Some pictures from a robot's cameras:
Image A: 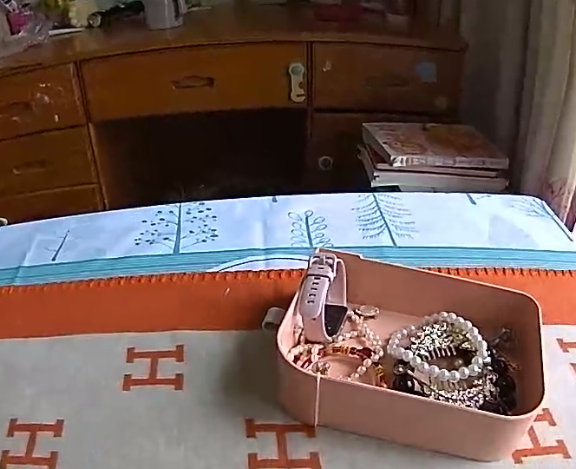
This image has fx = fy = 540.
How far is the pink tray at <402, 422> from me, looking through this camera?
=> 306 millimeters.
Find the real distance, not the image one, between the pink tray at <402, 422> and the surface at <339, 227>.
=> 261 millimeters.
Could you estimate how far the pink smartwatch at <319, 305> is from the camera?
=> 356 millimeters.
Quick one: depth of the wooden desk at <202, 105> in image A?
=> 1158 millimeters.
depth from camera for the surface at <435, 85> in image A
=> 1151 millimeters.
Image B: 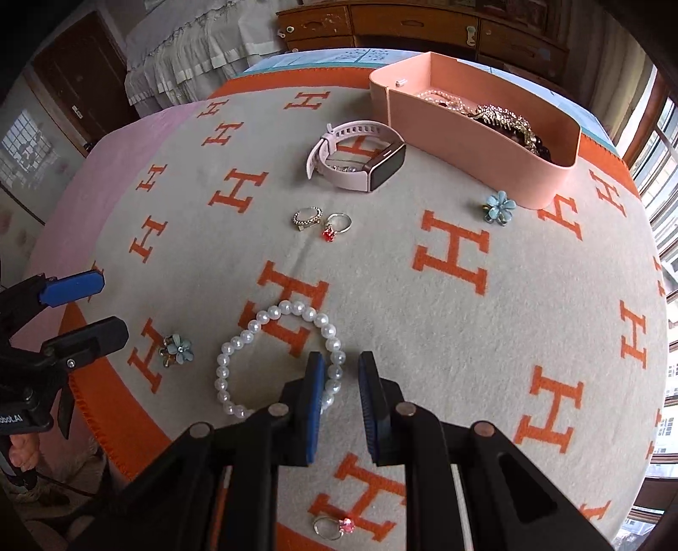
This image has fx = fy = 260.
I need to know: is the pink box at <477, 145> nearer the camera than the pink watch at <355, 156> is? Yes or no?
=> Yes.
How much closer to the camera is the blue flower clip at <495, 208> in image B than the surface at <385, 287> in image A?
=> 277 millimeters.
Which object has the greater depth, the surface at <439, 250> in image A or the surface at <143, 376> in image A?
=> The surface at <439, 250> in image A.
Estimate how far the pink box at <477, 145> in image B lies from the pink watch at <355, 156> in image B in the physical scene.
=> 94 millimeters.
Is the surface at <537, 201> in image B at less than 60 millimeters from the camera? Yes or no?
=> No.
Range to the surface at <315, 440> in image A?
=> 320 millimeters.
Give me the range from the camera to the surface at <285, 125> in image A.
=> 1402 millimeters.
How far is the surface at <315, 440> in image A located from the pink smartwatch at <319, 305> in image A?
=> 90 millimeters.
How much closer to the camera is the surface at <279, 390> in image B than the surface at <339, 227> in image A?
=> 407 millimeters.
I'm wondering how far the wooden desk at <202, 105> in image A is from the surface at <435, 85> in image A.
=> 515 millimeters.
